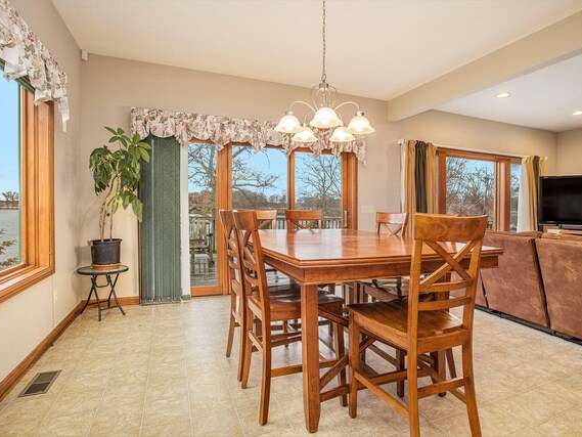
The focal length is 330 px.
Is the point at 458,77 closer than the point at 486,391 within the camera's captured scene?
No

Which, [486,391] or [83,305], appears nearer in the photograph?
[486,391]

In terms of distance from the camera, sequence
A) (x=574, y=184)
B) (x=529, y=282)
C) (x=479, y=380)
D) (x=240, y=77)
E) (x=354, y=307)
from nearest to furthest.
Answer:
(x=354, y=307)
(x=479, y=380)
(x=529, y=282)
(x=240, y=77)
(x=574, y=184)

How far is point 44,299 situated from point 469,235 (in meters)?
2.95

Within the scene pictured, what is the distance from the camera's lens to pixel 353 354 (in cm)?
164

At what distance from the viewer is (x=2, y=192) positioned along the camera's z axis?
2.26m

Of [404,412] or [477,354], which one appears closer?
[404,412]

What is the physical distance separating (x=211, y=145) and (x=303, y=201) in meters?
1.42

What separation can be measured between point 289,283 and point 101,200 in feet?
8.45

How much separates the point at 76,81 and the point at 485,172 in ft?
20.9

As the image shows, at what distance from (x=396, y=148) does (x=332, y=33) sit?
7.87ft

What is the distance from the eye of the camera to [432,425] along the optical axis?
5.28 feet

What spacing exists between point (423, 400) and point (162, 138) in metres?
3.54

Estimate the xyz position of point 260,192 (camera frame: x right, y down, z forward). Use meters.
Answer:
(-0.40, -0.34, 4.39)

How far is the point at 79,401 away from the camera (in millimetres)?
1883

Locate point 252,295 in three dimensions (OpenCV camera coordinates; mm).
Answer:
(-220, 438, 1896)

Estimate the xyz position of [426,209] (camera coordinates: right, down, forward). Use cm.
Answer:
(207, -14, 500)

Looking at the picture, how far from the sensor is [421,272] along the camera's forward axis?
59.1 inches

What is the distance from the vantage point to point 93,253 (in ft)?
10.6

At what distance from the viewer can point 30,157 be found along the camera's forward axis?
2604mm

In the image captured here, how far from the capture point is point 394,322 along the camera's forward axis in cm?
145

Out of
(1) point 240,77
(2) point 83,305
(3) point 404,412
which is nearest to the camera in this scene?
(3) point 404,412

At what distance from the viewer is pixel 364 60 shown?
3.65 meters
